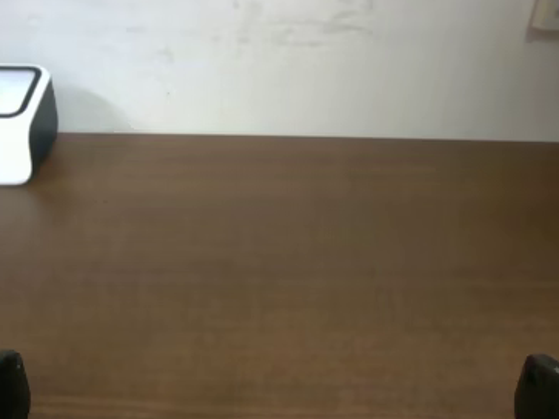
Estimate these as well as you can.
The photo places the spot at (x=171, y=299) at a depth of 0.363 meters.
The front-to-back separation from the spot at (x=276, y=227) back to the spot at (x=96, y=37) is 0.104 meters.
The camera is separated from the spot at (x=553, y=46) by 0.588 meters.
